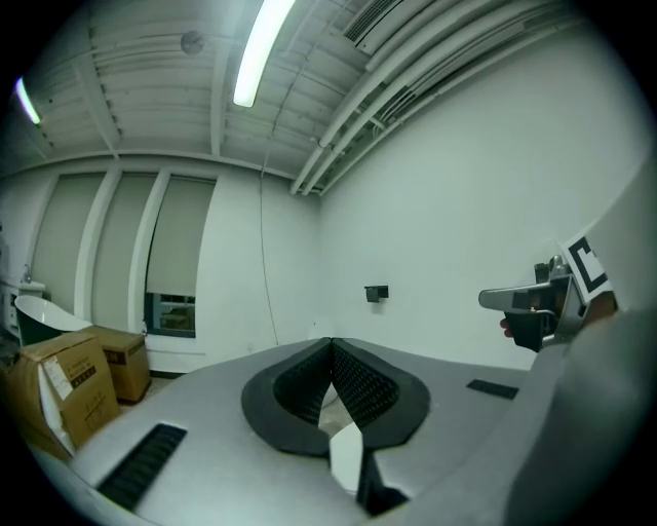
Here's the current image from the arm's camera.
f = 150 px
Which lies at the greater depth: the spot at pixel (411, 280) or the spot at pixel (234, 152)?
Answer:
The spot at pixel (234, 152).
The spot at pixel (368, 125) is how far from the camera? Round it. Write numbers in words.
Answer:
Five feet.
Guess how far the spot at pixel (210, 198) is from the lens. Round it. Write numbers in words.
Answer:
Five feet.
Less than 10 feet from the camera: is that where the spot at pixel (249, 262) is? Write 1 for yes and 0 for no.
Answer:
1
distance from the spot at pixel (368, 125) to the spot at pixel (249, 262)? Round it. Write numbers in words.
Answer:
Seven feet.
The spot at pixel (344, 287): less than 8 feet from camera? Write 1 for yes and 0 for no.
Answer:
1
